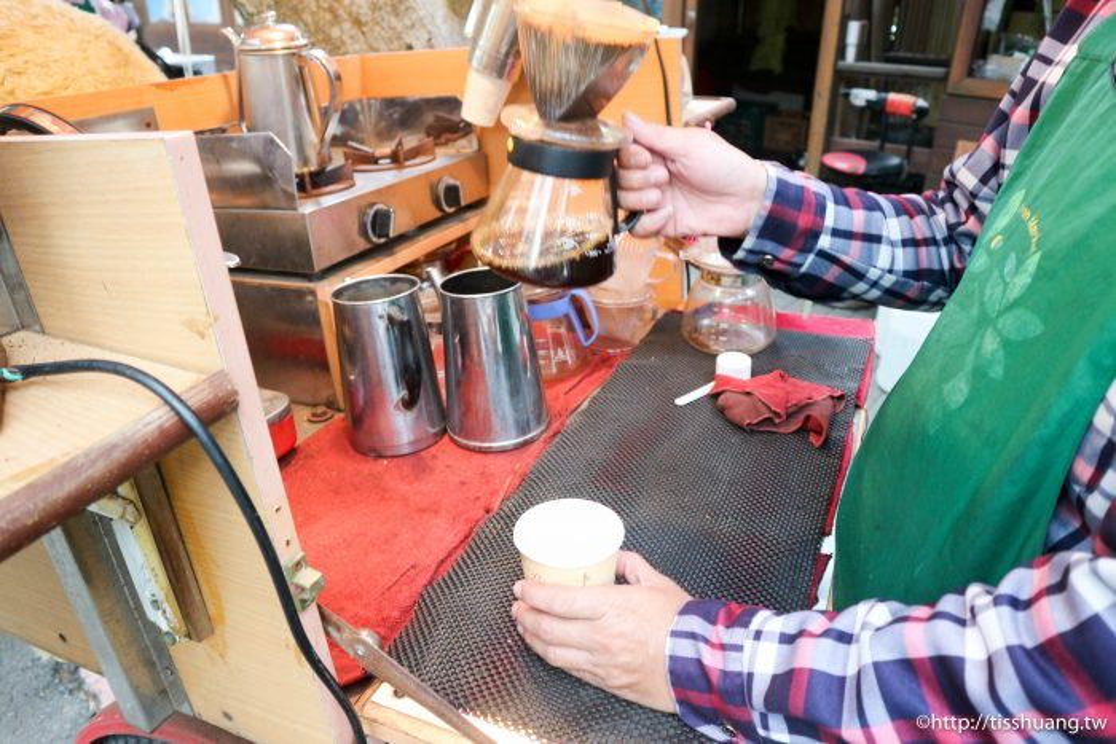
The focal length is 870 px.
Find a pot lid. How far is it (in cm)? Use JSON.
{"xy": [271, 35], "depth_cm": 89.7}
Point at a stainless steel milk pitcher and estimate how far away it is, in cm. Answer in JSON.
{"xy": [490, 364], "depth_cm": 78.2}
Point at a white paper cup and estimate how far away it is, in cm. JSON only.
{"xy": [569, 542], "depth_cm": 62.9}
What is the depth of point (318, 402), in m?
0.917
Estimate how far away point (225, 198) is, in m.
0.870
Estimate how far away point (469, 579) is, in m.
0.665
